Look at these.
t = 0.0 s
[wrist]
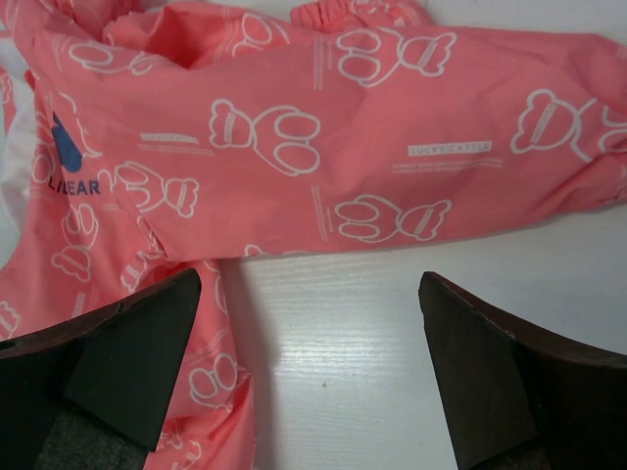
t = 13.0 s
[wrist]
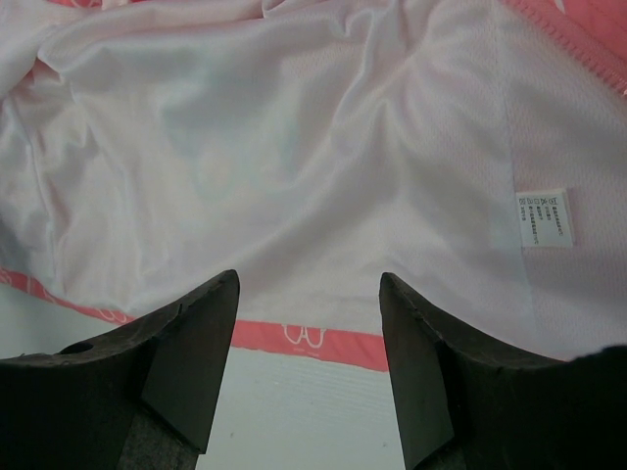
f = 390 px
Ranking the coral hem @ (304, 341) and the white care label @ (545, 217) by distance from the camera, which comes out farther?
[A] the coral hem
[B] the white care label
A

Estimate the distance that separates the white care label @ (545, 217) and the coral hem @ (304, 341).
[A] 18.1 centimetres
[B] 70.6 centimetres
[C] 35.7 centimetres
A

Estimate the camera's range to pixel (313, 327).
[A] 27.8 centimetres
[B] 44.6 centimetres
A

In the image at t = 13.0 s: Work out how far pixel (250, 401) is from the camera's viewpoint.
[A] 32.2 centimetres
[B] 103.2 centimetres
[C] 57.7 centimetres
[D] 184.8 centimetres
A

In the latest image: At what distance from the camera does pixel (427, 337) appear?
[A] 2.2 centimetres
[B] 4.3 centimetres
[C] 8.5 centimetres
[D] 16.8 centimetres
C

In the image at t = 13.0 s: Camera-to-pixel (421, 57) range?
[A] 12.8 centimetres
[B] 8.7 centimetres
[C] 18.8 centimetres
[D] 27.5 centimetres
C

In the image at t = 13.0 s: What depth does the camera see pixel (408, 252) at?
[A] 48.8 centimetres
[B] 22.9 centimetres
B

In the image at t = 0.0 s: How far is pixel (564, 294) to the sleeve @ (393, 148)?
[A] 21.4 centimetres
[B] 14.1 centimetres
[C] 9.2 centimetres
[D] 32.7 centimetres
B

